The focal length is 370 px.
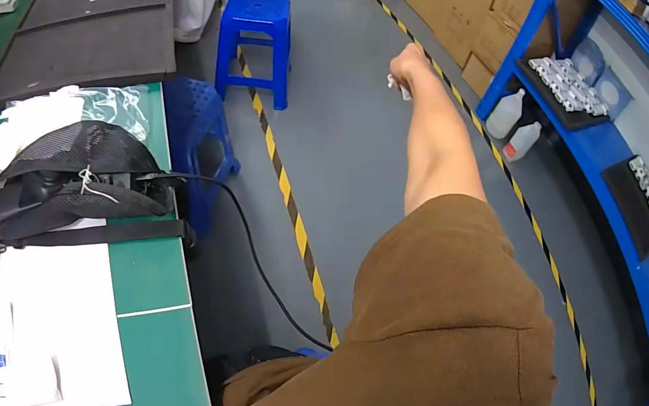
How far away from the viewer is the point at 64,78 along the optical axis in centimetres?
53.2

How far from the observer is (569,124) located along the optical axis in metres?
1.433

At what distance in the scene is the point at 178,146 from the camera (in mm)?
946

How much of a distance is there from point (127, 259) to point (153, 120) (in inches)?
9.67

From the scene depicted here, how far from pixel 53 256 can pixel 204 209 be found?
0.798 metres

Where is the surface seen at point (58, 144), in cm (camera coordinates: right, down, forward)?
(-34.2, -7.5, 38.1)

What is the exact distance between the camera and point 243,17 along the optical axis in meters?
1.300

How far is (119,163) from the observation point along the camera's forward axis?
403 millimetres

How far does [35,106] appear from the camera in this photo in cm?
48.6

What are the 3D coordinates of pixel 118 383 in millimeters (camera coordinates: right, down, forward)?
(-226, 218, 340)

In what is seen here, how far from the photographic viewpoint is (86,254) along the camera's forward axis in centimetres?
40.7

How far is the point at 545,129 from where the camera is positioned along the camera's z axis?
6.130 ft

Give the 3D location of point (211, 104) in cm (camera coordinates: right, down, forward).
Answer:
(-33.2, -29.6, 103.2)

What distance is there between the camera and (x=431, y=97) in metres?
0.398
